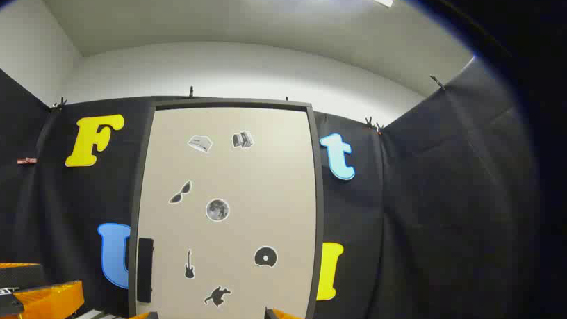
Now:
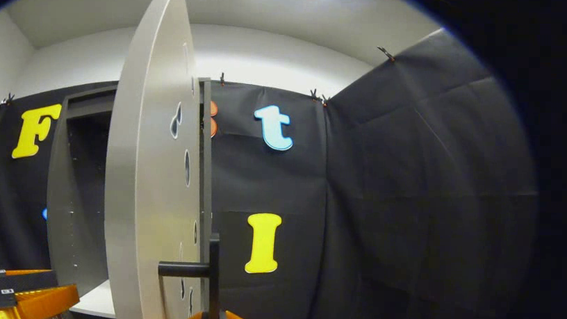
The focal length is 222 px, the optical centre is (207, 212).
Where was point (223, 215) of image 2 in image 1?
hidden
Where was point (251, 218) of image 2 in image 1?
hidden
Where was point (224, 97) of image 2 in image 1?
hidden
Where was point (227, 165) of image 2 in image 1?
hidden
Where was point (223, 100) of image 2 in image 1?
hidden
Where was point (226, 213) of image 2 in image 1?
hidden
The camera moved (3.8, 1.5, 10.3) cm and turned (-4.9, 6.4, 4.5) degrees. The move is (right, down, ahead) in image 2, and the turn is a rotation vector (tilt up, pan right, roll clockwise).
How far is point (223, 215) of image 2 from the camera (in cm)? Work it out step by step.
Match in image 1: hidden, so can't triangulate
Depth by eye ~ 78.7 cm
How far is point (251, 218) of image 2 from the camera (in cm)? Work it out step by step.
Match in image 1: hidden, so can't triangulate
Depth by eye ~ 79.9 cm
